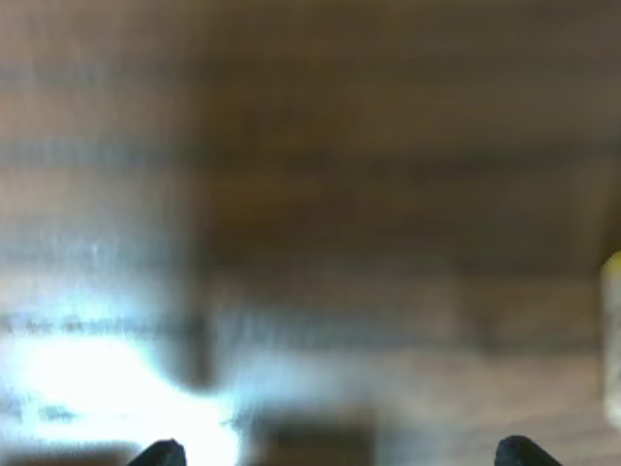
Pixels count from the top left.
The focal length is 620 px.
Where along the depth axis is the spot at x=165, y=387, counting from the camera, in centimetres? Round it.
about 11 centimetres
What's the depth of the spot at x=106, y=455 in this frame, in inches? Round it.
about 4 inches
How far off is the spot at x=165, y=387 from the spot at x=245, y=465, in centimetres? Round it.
about 2 centimetres
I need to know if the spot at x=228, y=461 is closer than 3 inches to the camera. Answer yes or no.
no
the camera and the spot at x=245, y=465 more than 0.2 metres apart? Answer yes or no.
no
